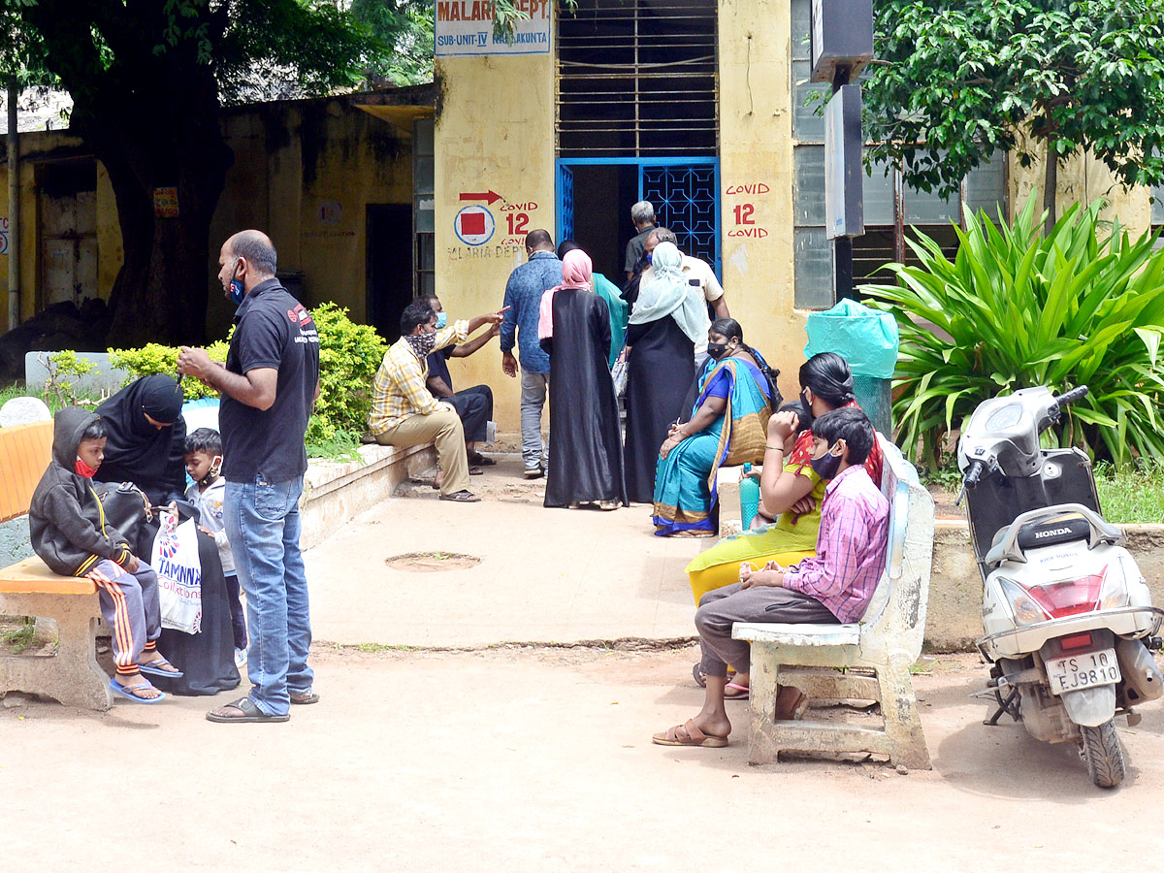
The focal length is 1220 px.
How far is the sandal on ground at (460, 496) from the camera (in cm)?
867.2
